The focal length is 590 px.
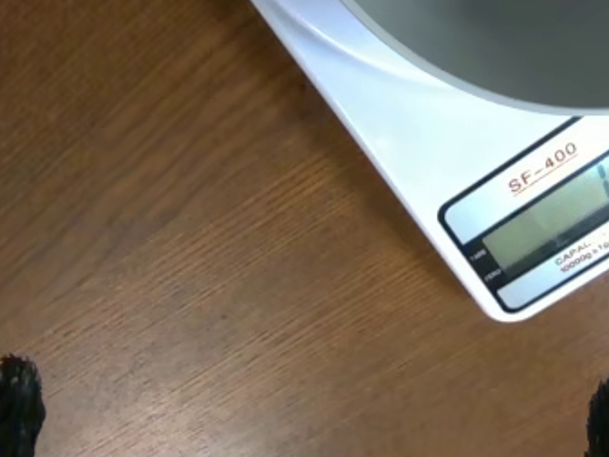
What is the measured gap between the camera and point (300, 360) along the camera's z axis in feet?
0.743

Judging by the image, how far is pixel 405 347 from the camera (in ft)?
0.742

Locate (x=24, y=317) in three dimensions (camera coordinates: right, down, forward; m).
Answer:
(-0.099, 0.031, 0.213)

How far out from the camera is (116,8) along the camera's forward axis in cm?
16.7

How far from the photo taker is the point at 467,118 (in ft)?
0.529

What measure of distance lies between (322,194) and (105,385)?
0.112m

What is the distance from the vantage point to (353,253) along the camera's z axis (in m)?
0.207

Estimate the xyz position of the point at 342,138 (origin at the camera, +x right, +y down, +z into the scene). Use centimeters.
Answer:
(1.2, -2.9, 18.7)

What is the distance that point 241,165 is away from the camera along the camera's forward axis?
0.624 ft

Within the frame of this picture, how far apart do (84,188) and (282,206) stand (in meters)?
0.065

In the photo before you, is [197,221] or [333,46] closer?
[333,46]

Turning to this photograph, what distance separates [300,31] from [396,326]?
0.119 metres

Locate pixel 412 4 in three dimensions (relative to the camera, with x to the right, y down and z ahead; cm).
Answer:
(2.2, -4.6, 11.6)

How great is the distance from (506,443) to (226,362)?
12.5 centimetres

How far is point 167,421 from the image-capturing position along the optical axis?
0.237m

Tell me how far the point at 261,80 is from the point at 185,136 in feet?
0.099

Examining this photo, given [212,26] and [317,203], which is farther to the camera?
[317,203]

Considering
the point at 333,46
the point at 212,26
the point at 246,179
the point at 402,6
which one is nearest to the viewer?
the point at 402,6

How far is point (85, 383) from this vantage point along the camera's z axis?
227mm

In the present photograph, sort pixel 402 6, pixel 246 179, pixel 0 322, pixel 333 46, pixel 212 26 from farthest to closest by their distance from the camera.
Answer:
pixel 0 322 > pixel 246 179 > pixel 212 26 > pixel 333 46 > pixel 402 6

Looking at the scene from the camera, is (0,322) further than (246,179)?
Yes

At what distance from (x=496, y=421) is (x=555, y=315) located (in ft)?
0.181

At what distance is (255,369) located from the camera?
0.746 ft
